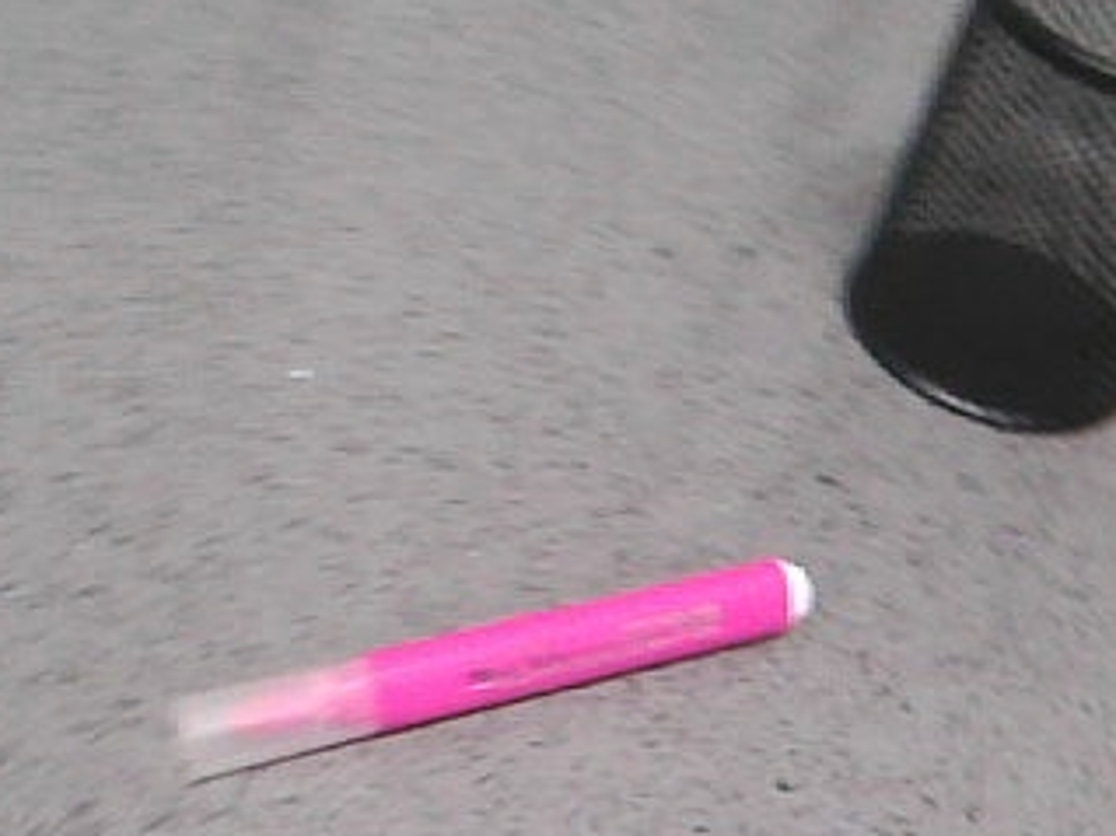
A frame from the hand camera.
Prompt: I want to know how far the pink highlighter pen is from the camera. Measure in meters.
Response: About 0.316m.

